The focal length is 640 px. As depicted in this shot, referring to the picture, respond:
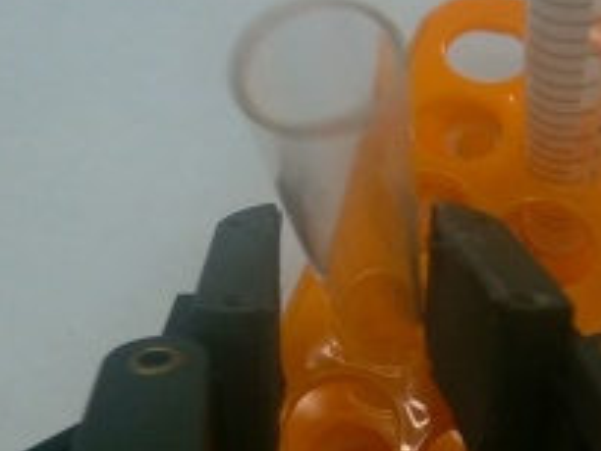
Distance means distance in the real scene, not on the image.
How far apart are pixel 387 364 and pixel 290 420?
0.062 ft

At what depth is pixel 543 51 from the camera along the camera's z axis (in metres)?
0.103

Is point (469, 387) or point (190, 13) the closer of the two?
point (469, 387)

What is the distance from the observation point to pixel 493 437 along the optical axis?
2.89 inches

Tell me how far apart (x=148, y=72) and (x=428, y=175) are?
0.133 m

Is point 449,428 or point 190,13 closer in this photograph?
point 449,428

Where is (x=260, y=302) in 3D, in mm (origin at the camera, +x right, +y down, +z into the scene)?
(-5, 9, 77)

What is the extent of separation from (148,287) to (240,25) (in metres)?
0.106

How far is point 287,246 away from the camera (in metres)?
0.178

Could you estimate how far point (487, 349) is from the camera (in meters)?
0.073

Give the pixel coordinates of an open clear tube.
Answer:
(334, 145)

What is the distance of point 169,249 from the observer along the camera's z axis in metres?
0.185

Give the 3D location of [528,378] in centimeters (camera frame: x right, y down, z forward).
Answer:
(2.6, 1.8, 7.2)

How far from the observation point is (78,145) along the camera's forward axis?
21.2 cm

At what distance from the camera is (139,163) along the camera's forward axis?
205 mm

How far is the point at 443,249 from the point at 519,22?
0.285ft

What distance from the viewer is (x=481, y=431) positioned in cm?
7.4

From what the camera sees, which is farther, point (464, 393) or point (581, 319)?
point (581, 319)
